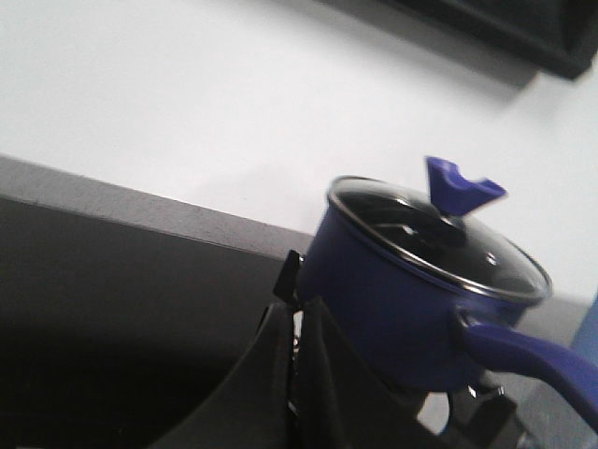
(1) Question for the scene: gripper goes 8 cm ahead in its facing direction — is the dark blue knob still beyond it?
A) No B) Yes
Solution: B
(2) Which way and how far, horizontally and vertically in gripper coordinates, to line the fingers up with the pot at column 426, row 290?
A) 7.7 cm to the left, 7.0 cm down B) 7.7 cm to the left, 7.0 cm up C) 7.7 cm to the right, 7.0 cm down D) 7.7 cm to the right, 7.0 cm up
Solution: C
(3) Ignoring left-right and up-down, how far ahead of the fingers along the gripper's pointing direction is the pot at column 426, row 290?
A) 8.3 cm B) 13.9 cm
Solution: B
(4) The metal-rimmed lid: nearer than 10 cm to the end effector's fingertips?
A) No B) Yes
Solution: A
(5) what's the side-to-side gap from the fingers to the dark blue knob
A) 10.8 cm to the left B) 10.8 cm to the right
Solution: B
